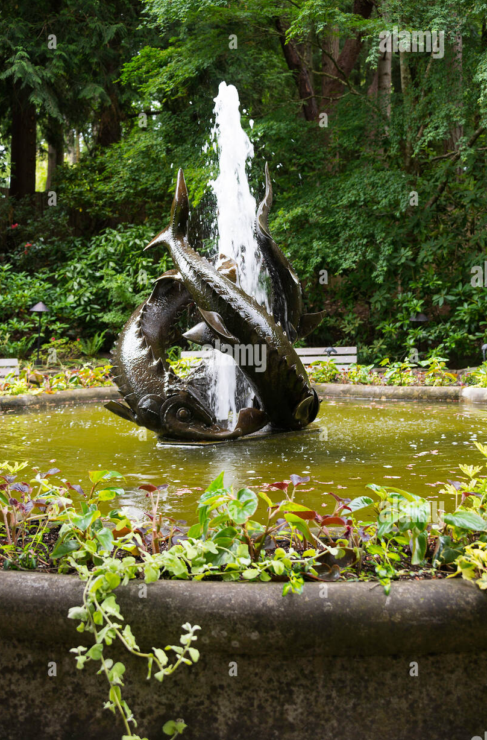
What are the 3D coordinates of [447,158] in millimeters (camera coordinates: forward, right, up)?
(13733, 3936, 4080)

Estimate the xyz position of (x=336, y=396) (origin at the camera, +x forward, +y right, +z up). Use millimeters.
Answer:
(9497, 1245, -358)

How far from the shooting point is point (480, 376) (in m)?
8.68

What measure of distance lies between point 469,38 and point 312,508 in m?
10.8

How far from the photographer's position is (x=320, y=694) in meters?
2.15

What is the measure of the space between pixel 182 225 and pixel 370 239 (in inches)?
322

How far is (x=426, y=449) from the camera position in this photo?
215 inches

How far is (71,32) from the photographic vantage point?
56.0 feet

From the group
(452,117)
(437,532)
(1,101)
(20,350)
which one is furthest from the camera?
(1,101)

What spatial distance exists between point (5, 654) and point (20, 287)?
47.5 feet

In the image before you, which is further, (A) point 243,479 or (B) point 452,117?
(B) point 452,117

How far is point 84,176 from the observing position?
60.9ft

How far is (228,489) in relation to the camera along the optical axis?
2698 millimetres

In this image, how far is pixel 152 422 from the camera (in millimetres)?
5908

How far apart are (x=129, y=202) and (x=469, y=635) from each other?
1737 cm

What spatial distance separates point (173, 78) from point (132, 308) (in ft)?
16.9

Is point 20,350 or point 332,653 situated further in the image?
point 20,350

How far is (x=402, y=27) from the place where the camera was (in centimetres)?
1145

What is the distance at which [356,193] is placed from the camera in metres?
13.0

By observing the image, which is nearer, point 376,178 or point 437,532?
point 437,532

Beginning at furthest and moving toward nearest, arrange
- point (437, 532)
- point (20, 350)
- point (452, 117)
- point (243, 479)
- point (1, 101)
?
1. point (1, 101)
2. point (20, 350)
3. point (452, 117)
4. point (243, 479)
5. point (437, 532)

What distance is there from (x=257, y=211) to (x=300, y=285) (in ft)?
2.64

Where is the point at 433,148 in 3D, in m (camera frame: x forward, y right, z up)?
(16.10, 4.29, 5.00)
